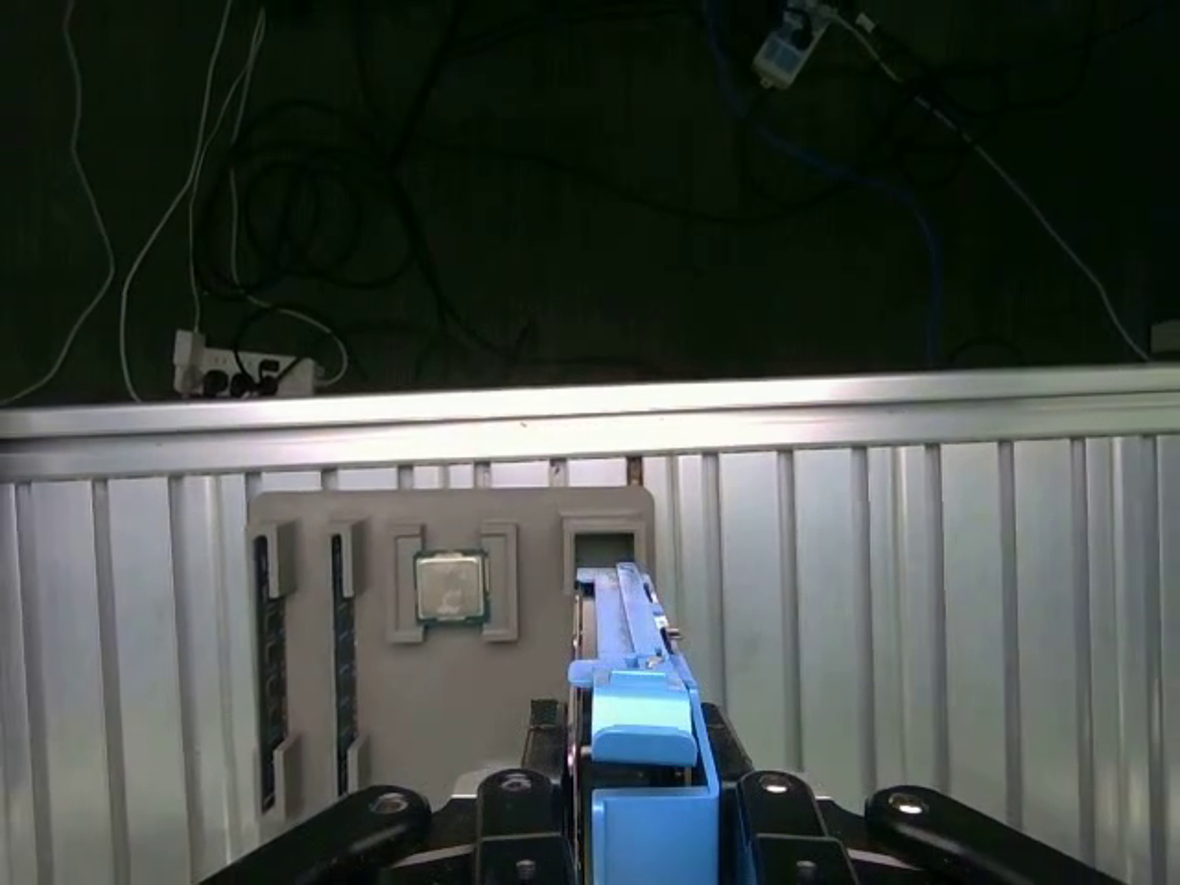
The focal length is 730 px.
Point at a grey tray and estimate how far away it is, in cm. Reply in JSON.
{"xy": [445, 740], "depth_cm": 37.8}
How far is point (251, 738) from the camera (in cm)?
38.2
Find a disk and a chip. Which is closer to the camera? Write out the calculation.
Disk: pixel (631, 673), depth ≈ 14.7 cm
Chip: pixel (447, 587), depth ≈ 36.3 cm
Depths: 14.7 < 36.3
Answer: disk
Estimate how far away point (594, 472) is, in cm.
38.4
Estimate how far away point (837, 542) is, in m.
0.388
